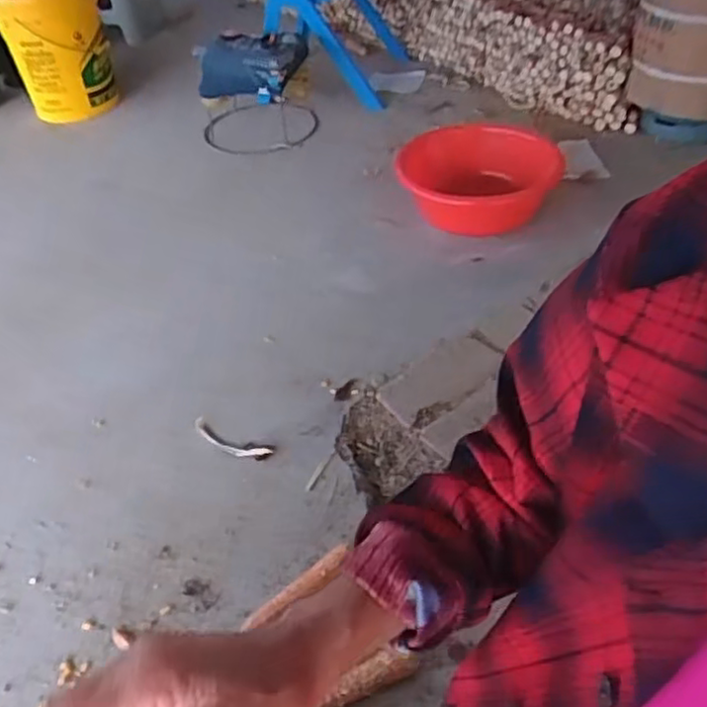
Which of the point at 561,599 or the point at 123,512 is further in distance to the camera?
the point at 123,512

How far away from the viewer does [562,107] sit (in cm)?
209.7

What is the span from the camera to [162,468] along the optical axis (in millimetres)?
1119

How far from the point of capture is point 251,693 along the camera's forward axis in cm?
29.6

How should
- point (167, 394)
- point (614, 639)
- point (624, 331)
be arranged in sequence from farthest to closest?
point (167, 394) → point (614, 639) → point (624, 331)

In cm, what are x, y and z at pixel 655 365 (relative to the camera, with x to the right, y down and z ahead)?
(9.8, 0.4, 22.3)

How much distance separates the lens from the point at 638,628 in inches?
9.17

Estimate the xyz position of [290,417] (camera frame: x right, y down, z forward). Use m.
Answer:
(-0.109, 0.110, 1.178)

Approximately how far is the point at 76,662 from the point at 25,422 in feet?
1.526

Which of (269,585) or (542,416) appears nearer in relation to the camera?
(542,416)

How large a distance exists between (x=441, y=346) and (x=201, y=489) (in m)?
0.496

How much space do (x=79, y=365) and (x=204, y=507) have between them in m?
0.460

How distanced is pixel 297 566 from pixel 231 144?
1344 mm

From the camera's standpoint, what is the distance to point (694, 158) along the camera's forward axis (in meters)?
1.850

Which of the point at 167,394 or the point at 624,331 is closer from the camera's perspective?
the point at 624,331

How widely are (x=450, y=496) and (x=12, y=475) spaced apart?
94.7cm

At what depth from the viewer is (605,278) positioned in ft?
0.878

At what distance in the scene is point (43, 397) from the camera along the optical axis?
1235 millimetres

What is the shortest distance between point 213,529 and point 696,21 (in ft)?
5.497

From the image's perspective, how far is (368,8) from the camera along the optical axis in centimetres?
262.4

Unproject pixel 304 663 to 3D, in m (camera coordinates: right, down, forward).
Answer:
(-0.022, 0.141, 0.313)

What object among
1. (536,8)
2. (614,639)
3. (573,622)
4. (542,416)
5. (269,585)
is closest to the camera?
(614,639)

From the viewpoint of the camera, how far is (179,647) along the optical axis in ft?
0.999
